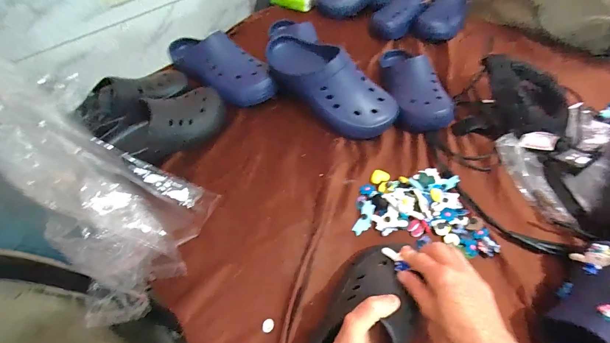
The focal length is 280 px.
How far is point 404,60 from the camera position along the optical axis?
1.977ft

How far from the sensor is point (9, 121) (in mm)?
430

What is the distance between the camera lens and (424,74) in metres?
0.571

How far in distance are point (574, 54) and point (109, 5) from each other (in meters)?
1.738

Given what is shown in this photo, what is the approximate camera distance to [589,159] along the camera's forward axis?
50.6 cm

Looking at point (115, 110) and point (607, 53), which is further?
point (607, 53)

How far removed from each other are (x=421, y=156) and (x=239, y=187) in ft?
1.165

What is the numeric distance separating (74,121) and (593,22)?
1236 millimetres

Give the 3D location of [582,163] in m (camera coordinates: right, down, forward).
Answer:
(0.493, -0.013, 0.501)

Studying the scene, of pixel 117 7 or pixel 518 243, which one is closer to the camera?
pixel 518 243

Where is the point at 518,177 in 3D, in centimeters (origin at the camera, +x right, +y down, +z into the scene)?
(38.3, 1.0, 50.7)

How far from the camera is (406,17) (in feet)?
2.668

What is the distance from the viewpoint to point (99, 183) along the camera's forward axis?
0.416 m

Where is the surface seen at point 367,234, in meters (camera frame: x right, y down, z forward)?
(0.103, 0.104, 0.464)

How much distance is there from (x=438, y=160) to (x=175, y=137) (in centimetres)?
50.0

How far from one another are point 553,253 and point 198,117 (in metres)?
0.645

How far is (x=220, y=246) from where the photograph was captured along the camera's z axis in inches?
17.68

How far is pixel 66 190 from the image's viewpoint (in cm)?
45.6

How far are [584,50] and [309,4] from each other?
2.648ft

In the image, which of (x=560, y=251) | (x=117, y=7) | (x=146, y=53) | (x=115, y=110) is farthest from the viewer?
(x=146, y=53)

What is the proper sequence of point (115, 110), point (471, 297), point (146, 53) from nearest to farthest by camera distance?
point (471, 297) < point (115, 110) < point (146, 53)

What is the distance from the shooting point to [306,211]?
487 millimetres

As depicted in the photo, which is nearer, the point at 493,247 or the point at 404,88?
the point at 493,247
